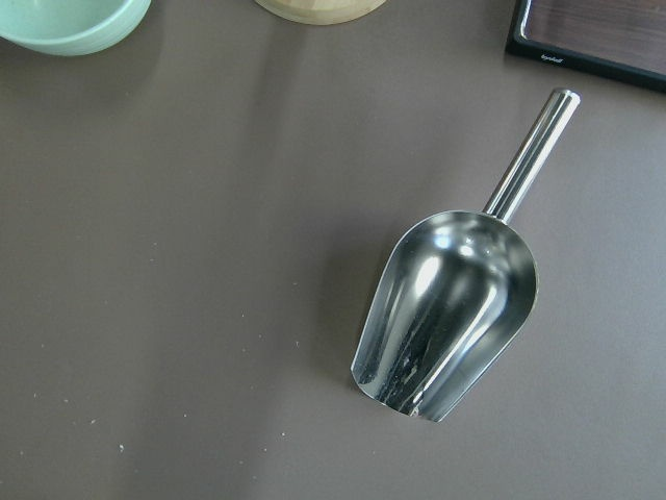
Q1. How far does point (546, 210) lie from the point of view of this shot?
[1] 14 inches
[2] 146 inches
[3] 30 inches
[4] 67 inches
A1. [1]

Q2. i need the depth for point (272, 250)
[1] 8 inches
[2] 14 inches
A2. [2]

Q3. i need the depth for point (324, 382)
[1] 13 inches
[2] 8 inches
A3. [1]

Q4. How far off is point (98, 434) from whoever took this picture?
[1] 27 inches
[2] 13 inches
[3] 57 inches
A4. [2]

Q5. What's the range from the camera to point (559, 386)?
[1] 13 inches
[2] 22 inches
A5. [1]

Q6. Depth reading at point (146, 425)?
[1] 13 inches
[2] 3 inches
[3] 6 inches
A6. [1]

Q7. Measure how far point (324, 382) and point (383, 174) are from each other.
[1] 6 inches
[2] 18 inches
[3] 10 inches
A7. [1]

